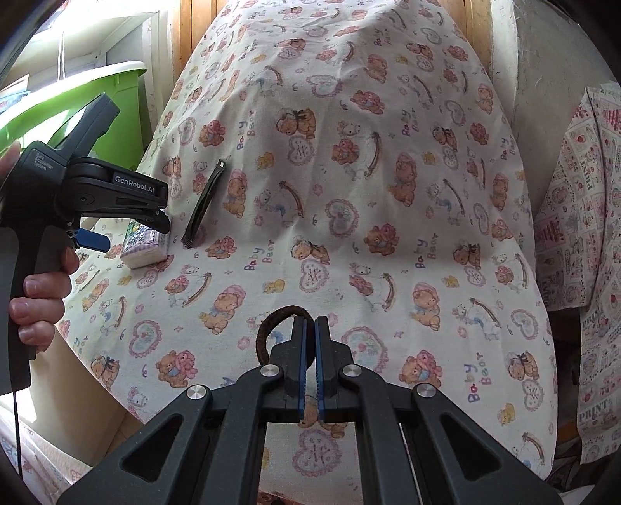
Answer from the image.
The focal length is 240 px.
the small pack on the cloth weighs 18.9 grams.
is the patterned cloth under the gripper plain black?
no, it's white with a colorful bear print.
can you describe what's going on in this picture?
a dark gripper reaches over a surface covered in white fabric printed with little bears, with a dark ring by its jaws and a slim black item and a small pack lying on the cloth. on the left a hand holds another black device, and there's a bright green container behind it. more printed fabric hangs on the right.
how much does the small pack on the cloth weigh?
it weighs 18.9 grams.
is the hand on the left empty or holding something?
holding something
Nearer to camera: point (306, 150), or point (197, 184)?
point (306, 150)
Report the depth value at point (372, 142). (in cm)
18.4
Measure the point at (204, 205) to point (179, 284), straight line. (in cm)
8.7
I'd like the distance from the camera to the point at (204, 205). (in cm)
23.0
